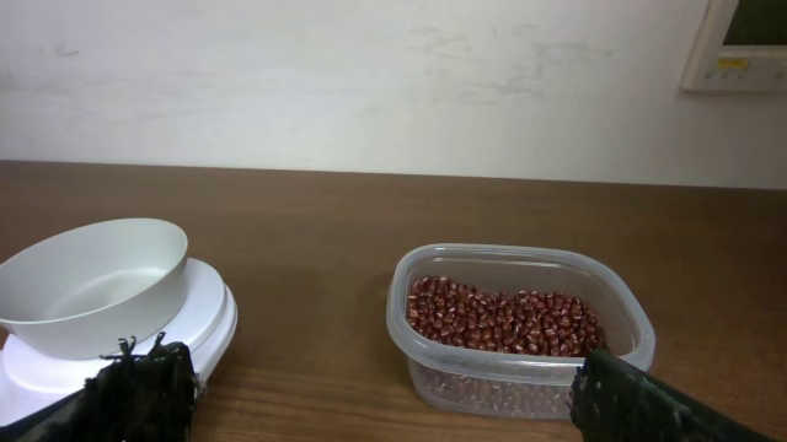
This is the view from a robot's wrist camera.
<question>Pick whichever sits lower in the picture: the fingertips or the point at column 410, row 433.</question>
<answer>The point at column 410, row 433.</answer>
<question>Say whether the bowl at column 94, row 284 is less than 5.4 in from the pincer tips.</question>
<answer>No.</answer>
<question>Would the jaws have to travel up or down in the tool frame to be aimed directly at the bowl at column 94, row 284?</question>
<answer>Down.</answer>
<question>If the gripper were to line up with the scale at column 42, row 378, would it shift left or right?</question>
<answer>Left.</answer>
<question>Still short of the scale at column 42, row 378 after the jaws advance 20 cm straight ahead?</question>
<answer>No.</answer>
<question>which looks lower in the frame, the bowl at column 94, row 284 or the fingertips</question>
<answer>The fingertips.</answer>
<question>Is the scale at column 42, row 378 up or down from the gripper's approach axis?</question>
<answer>Down.</answer>
